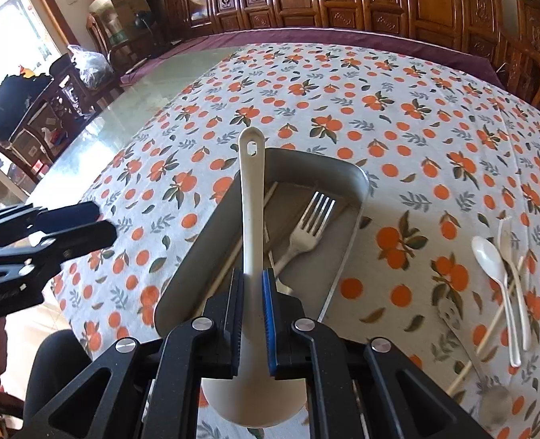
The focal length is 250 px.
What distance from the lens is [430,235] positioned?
216 millimetres

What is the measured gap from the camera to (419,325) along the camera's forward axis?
175 millimetres

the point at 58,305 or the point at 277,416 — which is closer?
the point at 277,416

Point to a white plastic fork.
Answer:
(511, 266)

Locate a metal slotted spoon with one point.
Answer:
(466, 343)

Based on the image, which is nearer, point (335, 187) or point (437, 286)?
point (437, 286)

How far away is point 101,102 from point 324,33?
4.665 ft

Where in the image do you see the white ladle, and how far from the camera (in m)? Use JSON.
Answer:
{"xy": [252, 202], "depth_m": 0.131}

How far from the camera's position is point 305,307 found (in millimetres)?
209

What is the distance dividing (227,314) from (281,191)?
0.21 m

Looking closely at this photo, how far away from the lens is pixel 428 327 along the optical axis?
0.562 ft

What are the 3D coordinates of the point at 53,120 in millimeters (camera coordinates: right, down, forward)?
(-1266, -588, 943)

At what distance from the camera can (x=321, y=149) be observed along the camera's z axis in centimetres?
30.7

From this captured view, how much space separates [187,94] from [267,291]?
1.772ft

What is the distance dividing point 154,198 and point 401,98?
430 mm

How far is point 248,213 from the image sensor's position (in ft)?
0.43

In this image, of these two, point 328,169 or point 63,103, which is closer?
point 328,169

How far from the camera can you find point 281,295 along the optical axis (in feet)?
0.33

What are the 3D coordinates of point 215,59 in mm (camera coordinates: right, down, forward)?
(-152, -468, 598)

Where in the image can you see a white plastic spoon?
(490, 258)

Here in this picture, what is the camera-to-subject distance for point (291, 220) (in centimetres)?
25.8
